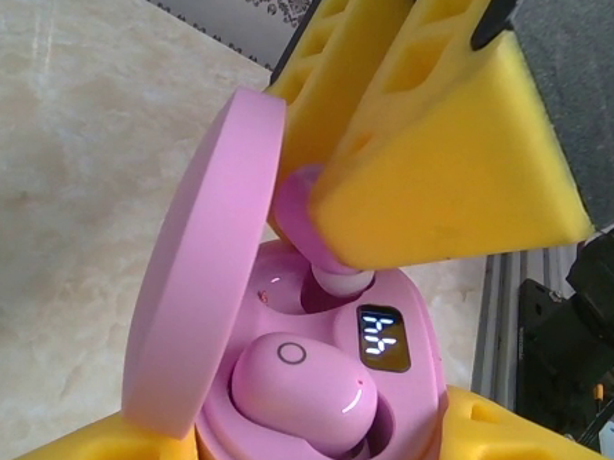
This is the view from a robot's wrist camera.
1. Tell me how far it is between the seated earbud at 301,391 and the small lit display at 382,339.
(A) 97 millimeters (B) 22 millimeters (C) 46 millimeters
B
2. Estimate how far from the lens the small lit display at 382,339 is.
(A) 171 millimeters (B) 91 millimeters
B
3. Depth to the spot at 102,325, please.
(A) 339 millimeters (B) 166 millimeters
A
